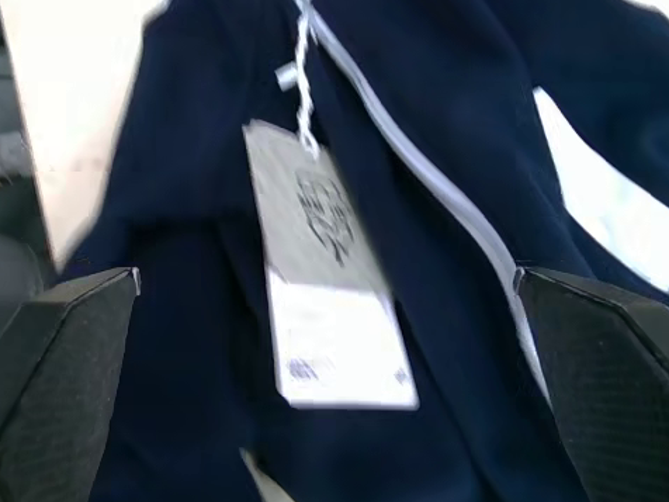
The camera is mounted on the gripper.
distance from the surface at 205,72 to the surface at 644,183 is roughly 177 millimetres
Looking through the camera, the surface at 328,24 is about 233 millimetres away.
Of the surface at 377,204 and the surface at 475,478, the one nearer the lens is the surface at 475,478.
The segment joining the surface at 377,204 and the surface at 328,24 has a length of 85 millimetres.
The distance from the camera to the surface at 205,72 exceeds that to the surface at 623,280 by 35 millimetres.
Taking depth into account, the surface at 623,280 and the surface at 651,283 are 9 millimetres apart.
